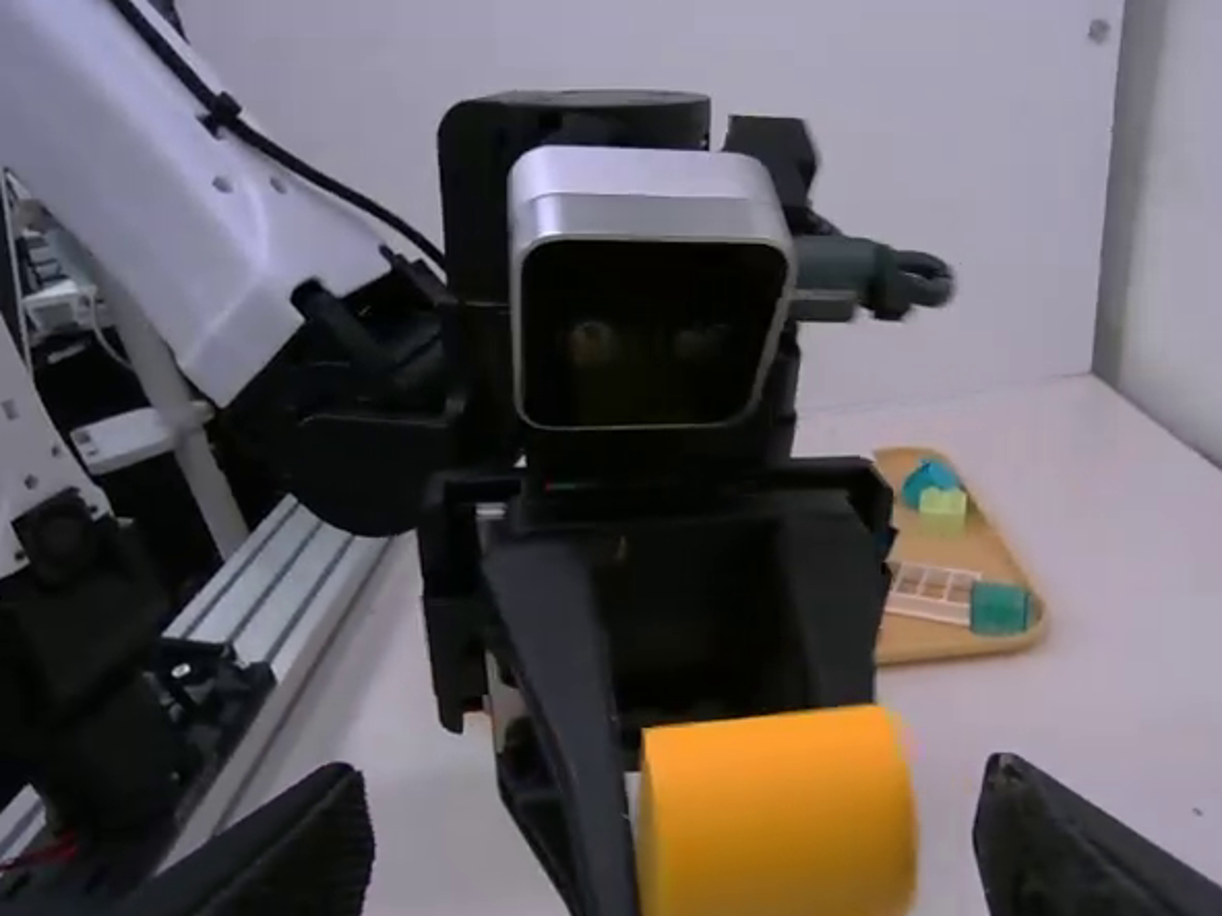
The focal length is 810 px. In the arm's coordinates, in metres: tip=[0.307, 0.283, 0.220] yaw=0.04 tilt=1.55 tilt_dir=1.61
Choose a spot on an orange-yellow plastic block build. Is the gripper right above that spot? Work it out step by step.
Orange-yellow plastic block build: at (774, 826)
Spot straight below the gripper: (670, 803)
Error right in the image ≈ 0.012 m
Error up in the image ≈ -0.003 m
Image right, in the arm's axes = (cos(yaw), sin(yaw)) = (cos(0.04), sin(0.04)) = (0.999, 0.040)
Image up, in the arm's axes = (-sin(yaw), cos(yaw)) = (-0.040, 0.999)
Move = error right · image right + error up · image up = 0.012 · (0.999, 0.040) + (-0.003) · (-0.040, 0.999) = (0.012, -0.003) m
Target = tip + move = (0.307, 0.283) + (0.012, -0.003) = (0.319, 0.280) m
Length of the move = √(0.012² + (-0.003)²) = 0.012 m
Lined up (within 0.02 m)? 0.012 < 0.02, so yes
